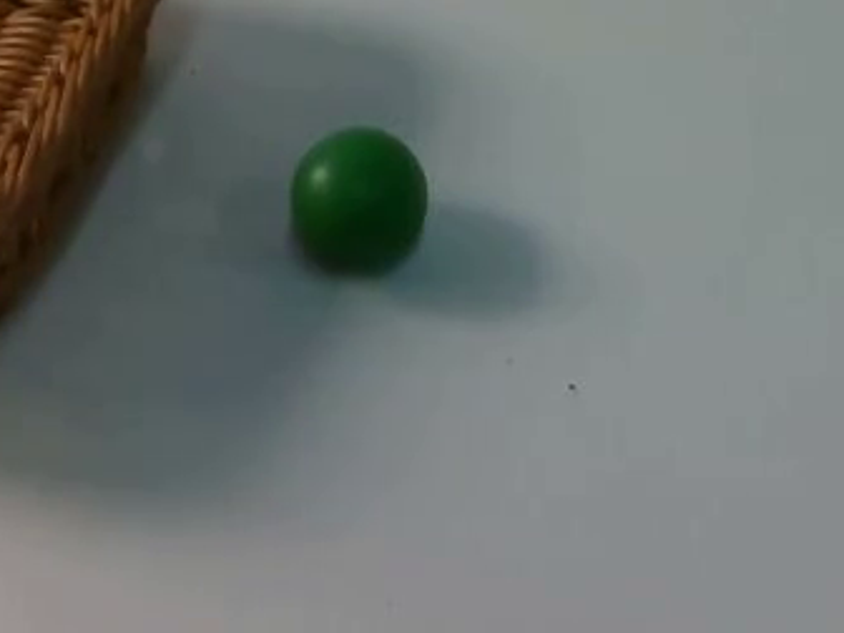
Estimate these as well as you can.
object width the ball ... 4.3 cm.
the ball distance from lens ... 47.1 cm.
